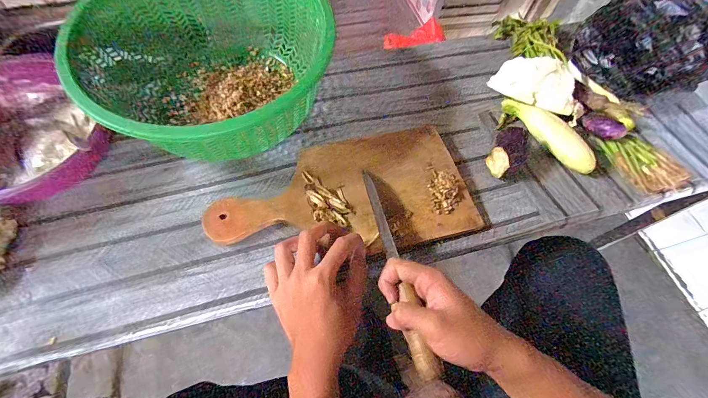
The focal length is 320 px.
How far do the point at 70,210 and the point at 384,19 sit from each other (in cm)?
84.0

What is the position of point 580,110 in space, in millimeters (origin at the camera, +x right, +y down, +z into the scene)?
(351, -137, 489)

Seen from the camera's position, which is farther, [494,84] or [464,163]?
[494,84]

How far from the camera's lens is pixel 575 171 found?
47.2cm

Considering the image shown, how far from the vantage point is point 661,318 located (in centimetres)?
111.4

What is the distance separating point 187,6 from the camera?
1.631 ft

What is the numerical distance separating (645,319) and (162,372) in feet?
5.419

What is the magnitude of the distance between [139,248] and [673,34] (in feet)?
2.943

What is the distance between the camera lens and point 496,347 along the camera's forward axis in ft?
0.930

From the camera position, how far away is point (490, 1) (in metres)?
1.133

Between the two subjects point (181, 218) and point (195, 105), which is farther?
point (195, 105)

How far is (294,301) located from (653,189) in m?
0.520

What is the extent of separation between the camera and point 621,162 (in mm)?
477

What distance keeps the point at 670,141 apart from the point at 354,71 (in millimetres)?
538

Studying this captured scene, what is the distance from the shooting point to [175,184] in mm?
441

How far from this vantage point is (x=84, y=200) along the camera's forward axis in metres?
0.417

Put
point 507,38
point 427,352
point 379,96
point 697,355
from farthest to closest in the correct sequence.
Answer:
point 697,355
point 507,38
point 379,96
point 427,352

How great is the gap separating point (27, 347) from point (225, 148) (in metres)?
0.287

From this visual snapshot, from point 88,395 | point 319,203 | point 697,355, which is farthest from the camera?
point 697,355

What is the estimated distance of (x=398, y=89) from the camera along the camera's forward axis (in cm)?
54.9

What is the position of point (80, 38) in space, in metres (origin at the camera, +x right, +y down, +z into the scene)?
(-0.341, -0.200, 0.394)

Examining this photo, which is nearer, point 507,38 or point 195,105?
point 195,105

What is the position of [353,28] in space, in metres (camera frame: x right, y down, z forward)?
(-0.002, -0.485, 0.900)
